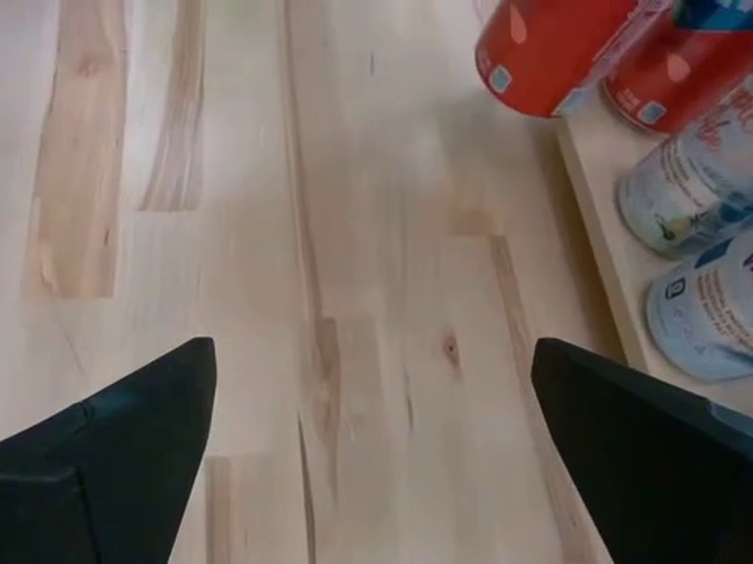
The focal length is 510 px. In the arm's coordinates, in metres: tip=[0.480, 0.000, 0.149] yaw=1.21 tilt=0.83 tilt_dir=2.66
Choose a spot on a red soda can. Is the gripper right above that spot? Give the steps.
Red soda can: pixel (708, 41)
Where the gripper would land: (321, 455)
Gap right in the picture ~ 0.171 m
Gap up in the picture ~ 0.177 m
Picture right, in the arm's axes = (cos(yaw), sin(yaw)) = (cos(1.21), sin(1.21)) = (0.353, 0.936)
Picture up, in the arm's axes = (-sin(yaw), cos(yaw)) = (-0.936, 0.353)
Move = gap right * picture right + gap up * picture up = 0.171 * (0.353, 0.936) + 0.177 * (-0.936, 0.353) = (-0.105, 0.223) m
New position = tip + move = (0.480, 0.000) + (-0.105, 0.223) = (0.375, 0.223) m
Distance to move = sqrt((-0.105)**2 + 0.223**2) = 0.246 m
Lined up (within 0.02 m)? 0.246 >= 0.02, so no
